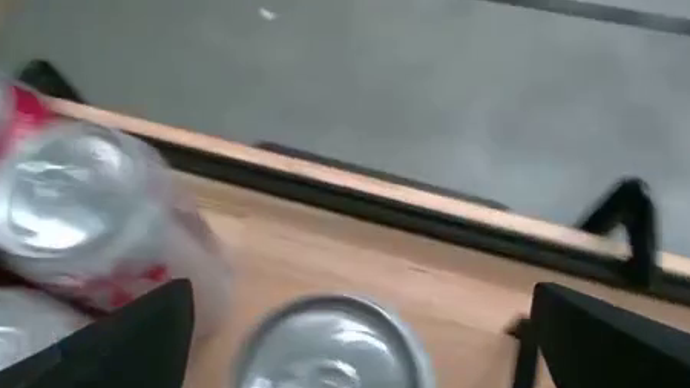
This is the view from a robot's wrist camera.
Measured from the camera, the surface at column 19, row 370 is 6 cm away.
The surface at column 442, row 14 lies at a distance from the surface at column 324, row 115 of about 56 cm.
From the viewpoint of this photo, the surface at column 442, row 14 is 172 cm away.
From where the picture was taken, the surface at column 672, row 89 is about 154 cm away.
